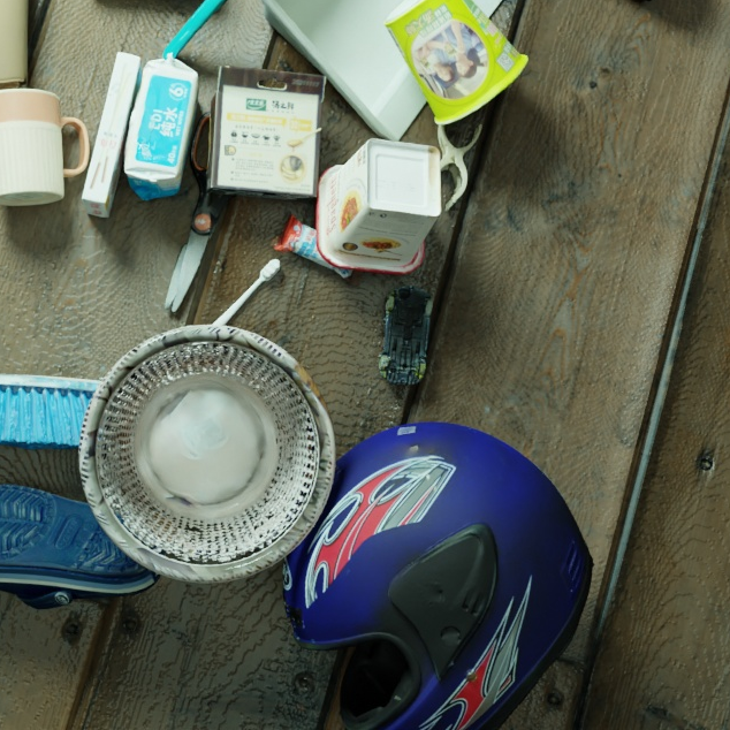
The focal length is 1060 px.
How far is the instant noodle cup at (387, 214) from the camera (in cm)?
106.6
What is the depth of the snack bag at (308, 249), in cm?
112.4
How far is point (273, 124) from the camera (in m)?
1.074
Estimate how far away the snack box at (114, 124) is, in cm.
109.7
